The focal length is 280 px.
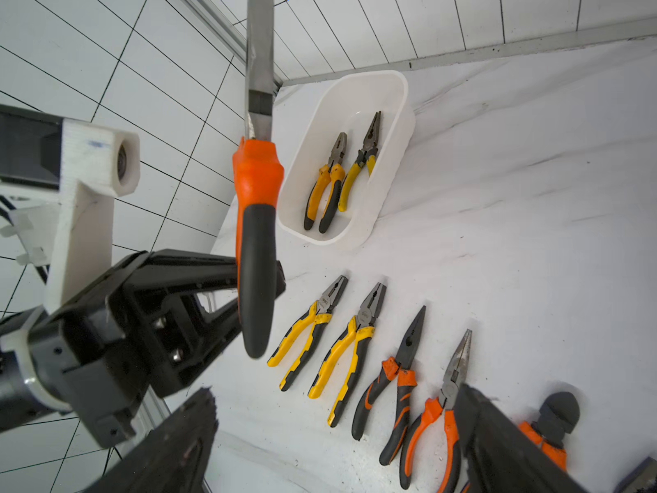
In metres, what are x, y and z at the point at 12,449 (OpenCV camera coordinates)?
(-0.586, 0.352, 0.527)

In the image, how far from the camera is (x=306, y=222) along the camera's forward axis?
0.46 m

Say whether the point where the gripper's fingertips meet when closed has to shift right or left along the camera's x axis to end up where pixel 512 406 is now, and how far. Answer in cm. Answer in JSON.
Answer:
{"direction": "right", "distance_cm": 16.8}

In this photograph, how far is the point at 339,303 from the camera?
0.40 meters

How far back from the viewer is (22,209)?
13.8 cm

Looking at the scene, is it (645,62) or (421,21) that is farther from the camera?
(421,21)

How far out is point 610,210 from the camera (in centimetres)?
24.9

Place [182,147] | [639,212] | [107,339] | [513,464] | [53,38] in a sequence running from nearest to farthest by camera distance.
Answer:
[513,464], [107,339], [639,212], [53,38], [182,147]

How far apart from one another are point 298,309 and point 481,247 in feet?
0.90

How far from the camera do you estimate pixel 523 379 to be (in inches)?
9.94

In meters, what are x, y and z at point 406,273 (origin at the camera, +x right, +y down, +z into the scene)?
(0.100, 0.032, 0.351)

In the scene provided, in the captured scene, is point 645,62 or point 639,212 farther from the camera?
point 645,62

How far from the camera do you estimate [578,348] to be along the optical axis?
9.28 inches

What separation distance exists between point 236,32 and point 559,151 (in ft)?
2.13

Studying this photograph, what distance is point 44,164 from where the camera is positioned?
0.13 metres

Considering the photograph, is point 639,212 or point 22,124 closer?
point 22,124

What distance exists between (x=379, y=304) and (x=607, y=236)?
23.3 centimetres

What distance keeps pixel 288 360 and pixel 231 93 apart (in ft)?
1.91

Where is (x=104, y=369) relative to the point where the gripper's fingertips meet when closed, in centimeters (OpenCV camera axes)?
(-10.5, 0.1, 3.3)

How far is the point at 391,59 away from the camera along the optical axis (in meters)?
0.49

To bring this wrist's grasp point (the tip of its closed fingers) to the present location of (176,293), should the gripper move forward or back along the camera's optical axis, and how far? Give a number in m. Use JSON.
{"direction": "forward", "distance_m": 0.053}

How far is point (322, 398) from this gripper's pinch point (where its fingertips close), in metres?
0.31

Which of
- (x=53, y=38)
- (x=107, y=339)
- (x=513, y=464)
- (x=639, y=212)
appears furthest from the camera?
(x=53, y=38)

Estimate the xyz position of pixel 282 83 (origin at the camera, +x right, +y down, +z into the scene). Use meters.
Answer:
(-0.115, -0.384, 0.703)

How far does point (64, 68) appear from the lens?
467mm

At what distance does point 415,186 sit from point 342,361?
0.24 meters

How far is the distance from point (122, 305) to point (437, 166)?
361 millimetres
